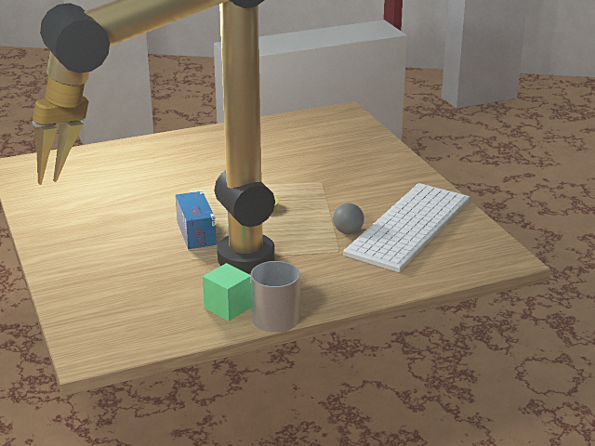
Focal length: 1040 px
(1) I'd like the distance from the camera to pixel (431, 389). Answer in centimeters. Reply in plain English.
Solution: It's about 275 centimetres away.
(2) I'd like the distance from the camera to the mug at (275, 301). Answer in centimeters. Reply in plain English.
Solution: It's about 188 centimetres away.
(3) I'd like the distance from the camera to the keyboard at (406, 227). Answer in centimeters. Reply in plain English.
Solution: It's about 222 centimetres away.
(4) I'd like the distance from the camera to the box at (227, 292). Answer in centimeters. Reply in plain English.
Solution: It's about 192 centimetres away.
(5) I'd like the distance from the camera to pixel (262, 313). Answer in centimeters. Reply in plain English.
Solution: It's about 190 centimetres away.
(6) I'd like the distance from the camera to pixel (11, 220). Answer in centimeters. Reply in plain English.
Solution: It's about 229 centimetres away.
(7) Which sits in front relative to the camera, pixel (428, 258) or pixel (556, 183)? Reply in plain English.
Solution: Should be pixel (428, 258).
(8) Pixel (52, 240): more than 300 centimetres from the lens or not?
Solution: No.
